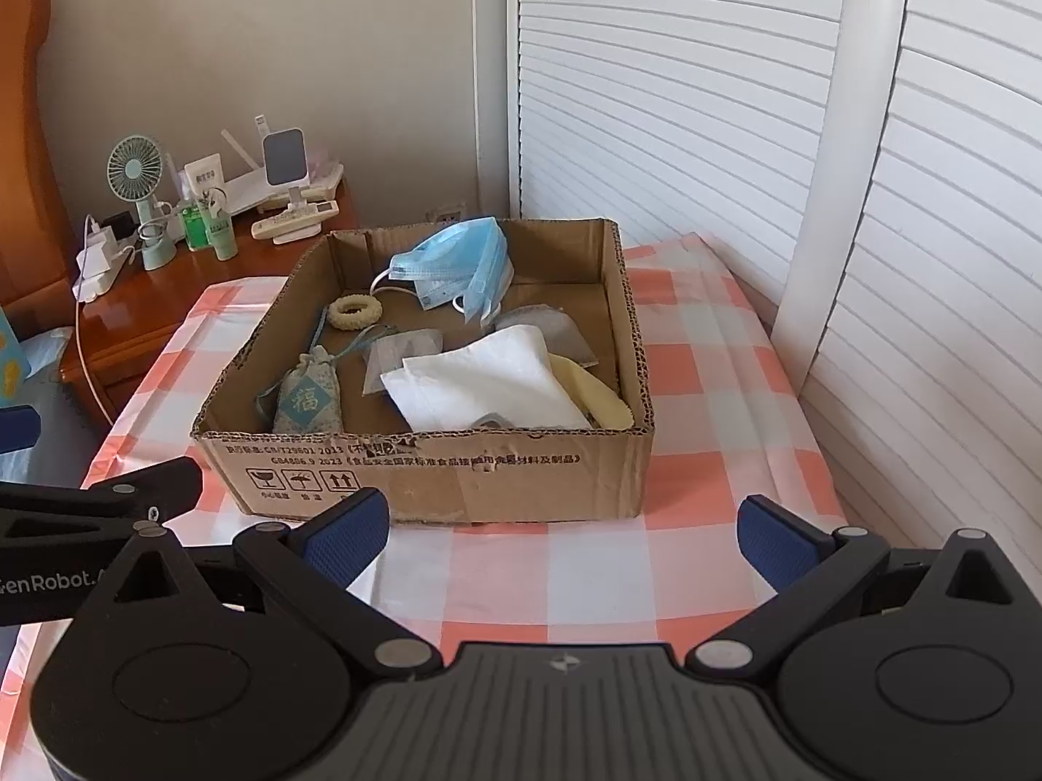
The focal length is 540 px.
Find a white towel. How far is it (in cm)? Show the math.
Position in the image: (500, 375)
Edges: (382, 379), (553, 376)
Apparent size = √((553 - 382)² + (379 - 376)²) = 171 px
Physical size ≈ 10.8 cm
Distance from the camera = focal length × physical size / apparent size = 540 × 10.8 / 171 = 34.1 cm
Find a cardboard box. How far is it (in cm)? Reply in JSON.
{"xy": [472, 474], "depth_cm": 26.9}
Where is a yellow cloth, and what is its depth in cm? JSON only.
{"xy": [589, 391], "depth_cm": 33.5}
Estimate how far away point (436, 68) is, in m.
0.890
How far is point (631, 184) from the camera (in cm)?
67.6
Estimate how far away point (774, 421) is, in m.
0.366
